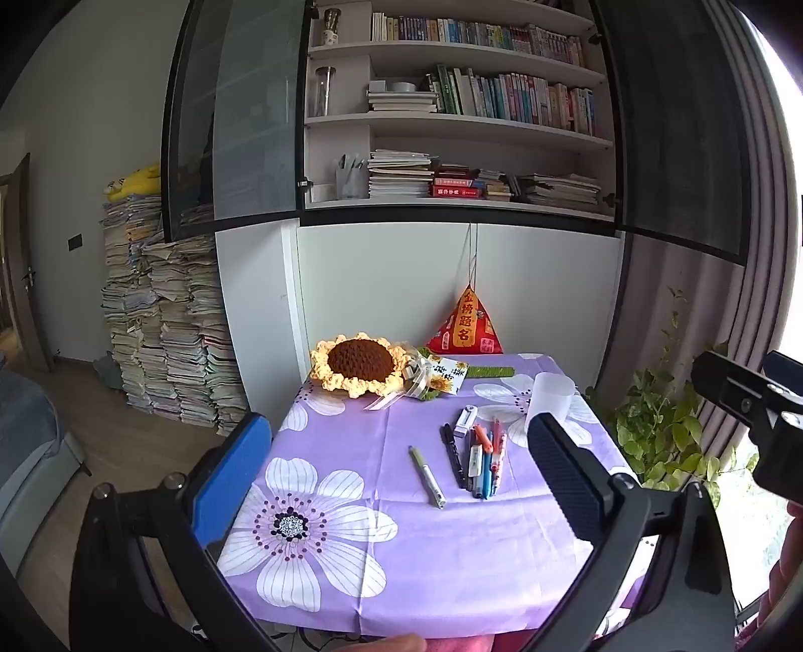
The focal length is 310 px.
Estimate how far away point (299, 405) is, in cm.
55.8
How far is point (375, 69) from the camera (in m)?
0.807
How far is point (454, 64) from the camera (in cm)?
75.0
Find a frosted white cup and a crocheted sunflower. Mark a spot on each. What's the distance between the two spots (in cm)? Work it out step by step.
Frosted white cup: pixel (558, 399), depth ≈ 42.4 cm
Crocheted sunflower: pixel (358, 365), depth ≈ 57.9 cm
Gap in the image plane ≈ 32.8 cm
Depth gap = 57.9 − 42.4 = 15.5 cm
Straight-line distance = √(gap in the image plane² + depth gap²) = √(32.8² + 15.5²) = 36.3 cm
